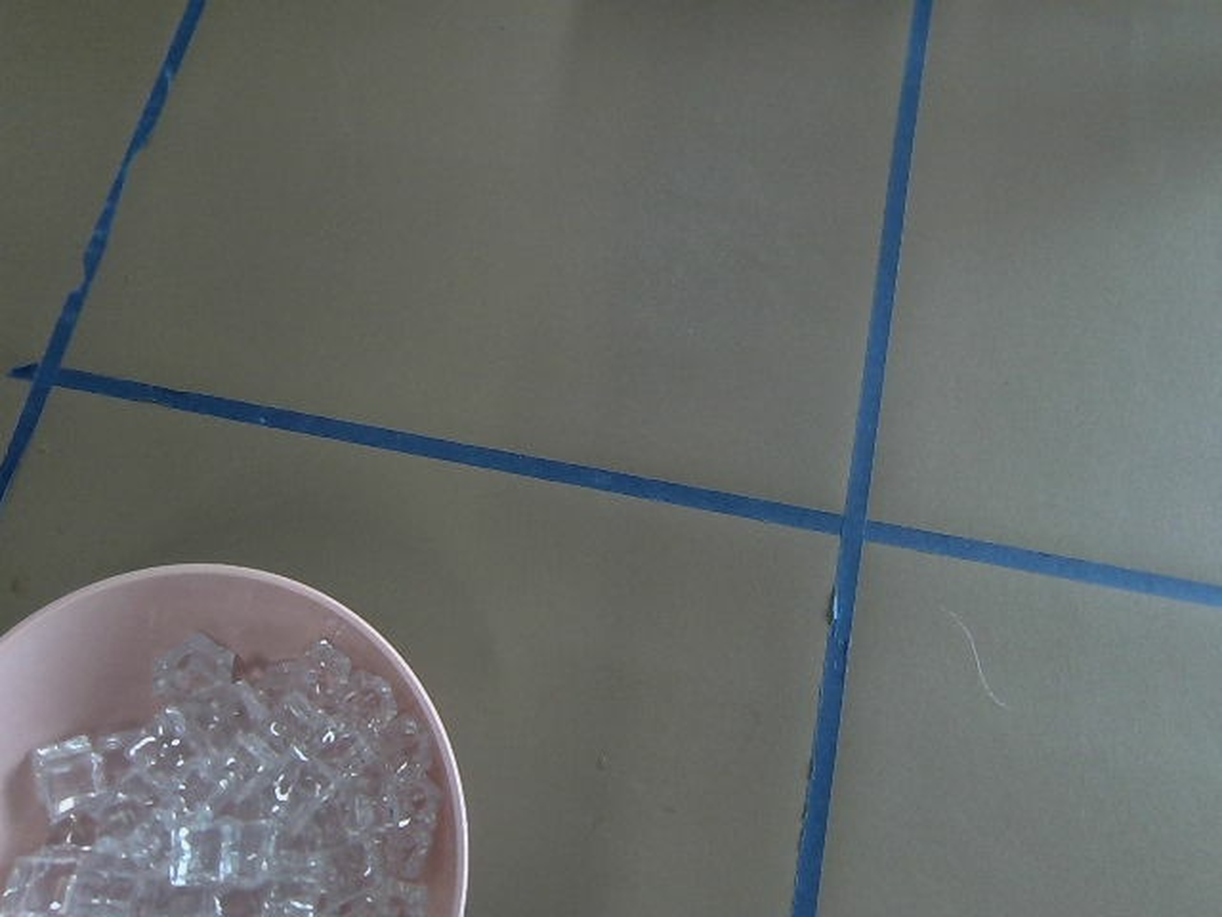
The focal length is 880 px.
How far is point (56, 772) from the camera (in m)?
0.34
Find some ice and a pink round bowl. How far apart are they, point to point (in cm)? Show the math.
Ice: pixel (65, 765), depth ≈ 34.5 cm
Pink round bowl: pixel (79, 658), depth ≈ 33.6 cm
Offset across the image ≈ 4.6 cm
Depth offset = 34.5 - 33.6 = 0.9 cm
Straight-line distance = √(offset across the image² + depth offset²) = √(4.6² + 0.9²) = 4.7 cm
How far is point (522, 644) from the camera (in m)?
0.40
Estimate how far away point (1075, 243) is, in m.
0.45
